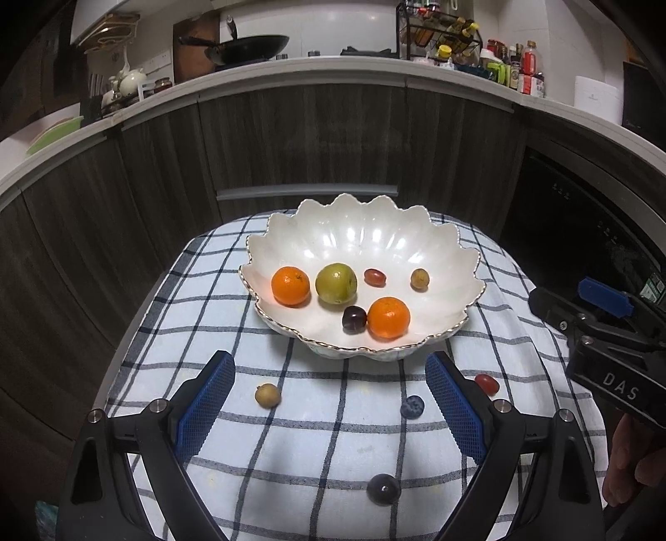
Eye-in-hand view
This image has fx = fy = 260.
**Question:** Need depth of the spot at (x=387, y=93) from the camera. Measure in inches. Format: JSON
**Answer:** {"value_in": 20.8}

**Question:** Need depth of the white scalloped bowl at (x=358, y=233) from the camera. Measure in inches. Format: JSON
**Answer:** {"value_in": 15.5}

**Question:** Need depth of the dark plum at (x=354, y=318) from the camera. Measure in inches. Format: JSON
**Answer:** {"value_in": 10.4}

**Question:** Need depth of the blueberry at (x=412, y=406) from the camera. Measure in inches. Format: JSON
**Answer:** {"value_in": 7.9}

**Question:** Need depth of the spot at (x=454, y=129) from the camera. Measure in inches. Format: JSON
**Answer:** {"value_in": 22.6}

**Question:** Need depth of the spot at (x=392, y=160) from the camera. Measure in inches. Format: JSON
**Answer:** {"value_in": 26.3}

